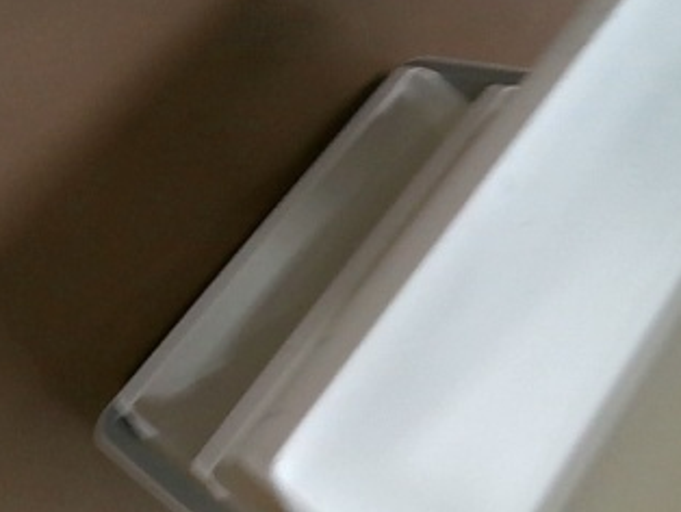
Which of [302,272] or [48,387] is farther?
[302,272]

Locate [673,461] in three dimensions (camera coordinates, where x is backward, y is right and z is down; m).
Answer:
(-0.309, 0.120, 0.074)

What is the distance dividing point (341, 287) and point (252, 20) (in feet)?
0.466

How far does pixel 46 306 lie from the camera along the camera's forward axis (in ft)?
1.245

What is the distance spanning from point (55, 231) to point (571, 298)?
0.222 m

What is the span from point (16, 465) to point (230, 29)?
234 mm

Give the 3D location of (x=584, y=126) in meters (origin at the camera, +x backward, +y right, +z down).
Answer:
(-0.277, 0.079, -0.042)

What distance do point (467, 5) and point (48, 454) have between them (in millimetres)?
360

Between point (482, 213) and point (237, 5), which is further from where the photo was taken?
point (237, 5)

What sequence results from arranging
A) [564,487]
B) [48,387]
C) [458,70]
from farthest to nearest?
[458,70], [48,387], [564,487]

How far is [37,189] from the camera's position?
0.360 m

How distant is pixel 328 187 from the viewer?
45.6cm

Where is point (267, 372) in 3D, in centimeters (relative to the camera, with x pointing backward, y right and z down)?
(-38.2, -3.3, 5.3)

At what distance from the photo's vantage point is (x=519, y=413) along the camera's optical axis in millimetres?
306

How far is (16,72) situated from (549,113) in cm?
21.6

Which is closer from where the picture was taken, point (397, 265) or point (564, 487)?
point (397, 265)

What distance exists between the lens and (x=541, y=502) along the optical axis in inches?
12.56

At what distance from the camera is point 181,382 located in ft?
1.381

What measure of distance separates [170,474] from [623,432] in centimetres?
19.5

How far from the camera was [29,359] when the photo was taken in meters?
0.380

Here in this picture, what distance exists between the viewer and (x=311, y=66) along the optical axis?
17.83 inches

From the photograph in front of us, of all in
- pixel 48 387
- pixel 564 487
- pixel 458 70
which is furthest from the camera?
pixel 458 70

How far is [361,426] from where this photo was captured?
0.811ft
